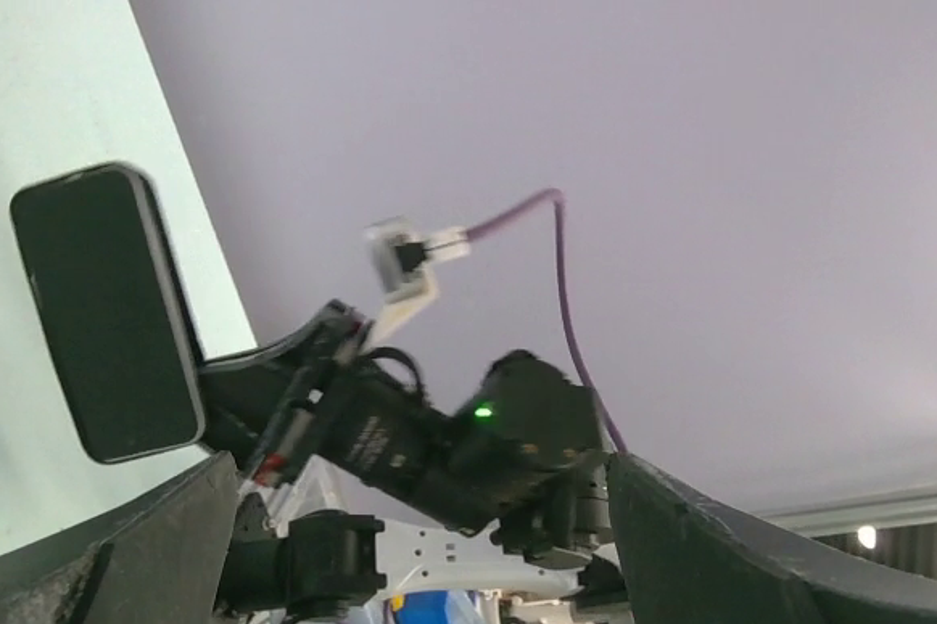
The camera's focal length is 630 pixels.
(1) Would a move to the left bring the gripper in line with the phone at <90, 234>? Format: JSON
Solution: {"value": true}
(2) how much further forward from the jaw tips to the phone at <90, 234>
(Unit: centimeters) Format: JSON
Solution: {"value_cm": 17.6}
